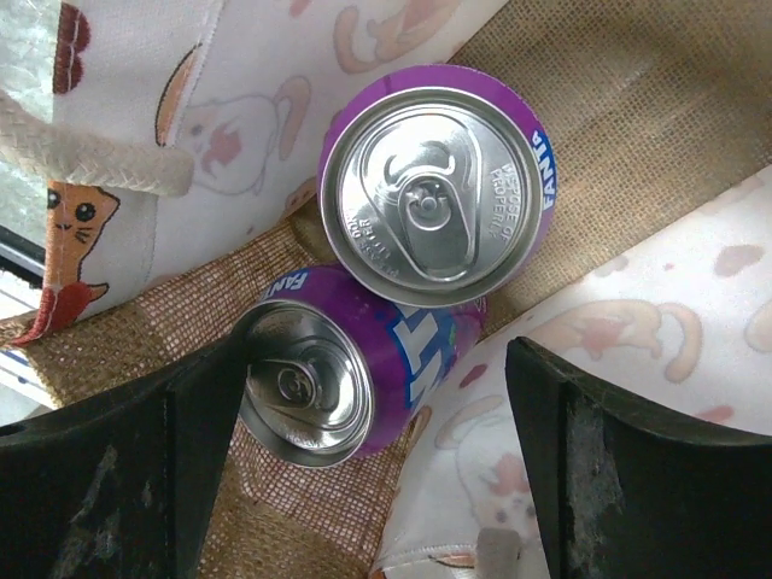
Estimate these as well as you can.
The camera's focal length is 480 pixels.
What is the depth value of the canvas bag located at column 647, row 93? No need to be exact. Say it as you would aloud.
One hundred ninety-two millimetres.
The purple beverage can located at column 438, row 180 or the purple Fanta can located at column 346, row 362, which one's closer?
The purple beverage can.
Do you know how wide the purple beverage can located at column 438, row 180 is? No need to be exact. Say it as you would aloud.
Fifty-six millimetres.
